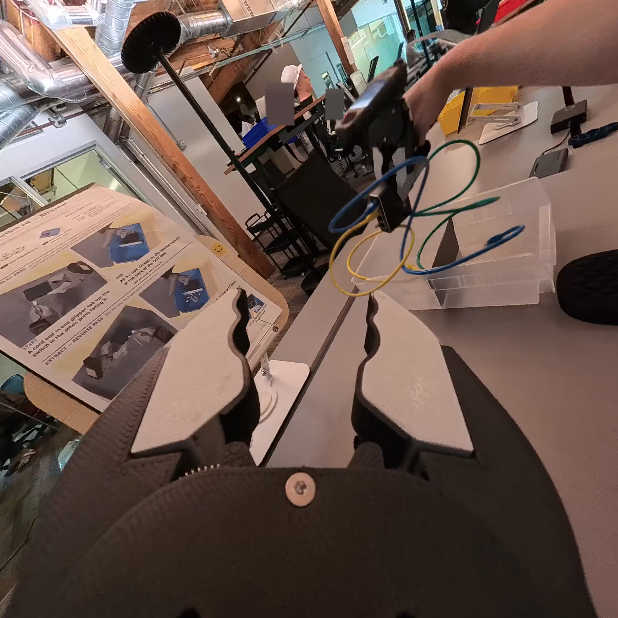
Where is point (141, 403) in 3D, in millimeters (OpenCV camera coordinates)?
(-46, 26, 71)

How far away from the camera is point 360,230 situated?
1.07 metres

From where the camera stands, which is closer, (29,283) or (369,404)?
(369,404)

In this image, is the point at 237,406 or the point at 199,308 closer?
the point at 237,406

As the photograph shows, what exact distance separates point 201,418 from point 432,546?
0.06 meters

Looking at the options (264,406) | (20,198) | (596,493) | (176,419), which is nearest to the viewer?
(176,419)

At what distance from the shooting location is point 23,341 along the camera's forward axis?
12.55 inches

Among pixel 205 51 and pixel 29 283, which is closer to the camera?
pixel 29 283

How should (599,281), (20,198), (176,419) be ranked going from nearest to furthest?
(176,419) < (599,281) < (20,198)

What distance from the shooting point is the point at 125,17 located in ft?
7.58

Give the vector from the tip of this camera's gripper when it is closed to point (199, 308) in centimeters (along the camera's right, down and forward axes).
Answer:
(-18.1, 0.9, 28.7)

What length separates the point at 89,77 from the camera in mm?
2270

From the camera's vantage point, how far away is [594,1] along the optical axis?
23.1cm

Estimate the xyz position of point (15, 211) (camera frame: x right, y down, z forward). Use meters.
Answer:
(-3.585, -1.190, 3.168)

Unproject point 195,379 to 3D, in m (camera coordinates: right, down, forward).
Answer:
(-0.034, 0.021, 0.078)

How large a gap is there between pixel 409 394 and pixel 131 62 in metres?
2.30

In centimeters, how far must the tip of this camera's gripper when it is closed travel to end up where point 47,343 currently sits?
38.1

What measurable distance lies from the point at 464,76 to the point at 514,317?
0.33 m

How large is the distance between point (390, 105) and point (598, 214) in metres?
0.39

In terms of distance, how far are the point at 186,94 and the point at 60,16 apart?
1305mm

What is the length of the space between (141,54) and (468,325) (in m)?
2.21

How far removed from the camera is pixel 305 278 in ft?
8.20

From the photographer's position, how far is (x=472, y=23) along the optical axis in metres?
3.02

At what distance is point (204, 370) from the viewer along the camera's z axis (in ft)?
0.26

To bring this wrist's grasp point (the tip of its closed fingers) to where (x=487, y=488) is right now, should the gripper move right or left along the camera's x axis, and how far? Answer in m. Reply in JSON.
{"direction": "right", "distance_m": 0.037}

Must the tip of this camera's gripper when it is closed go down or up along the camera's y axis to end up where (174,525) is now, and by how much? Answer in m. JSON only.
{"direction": "down", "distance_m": 0.047}

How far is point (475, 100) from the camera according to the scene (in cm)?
110.6
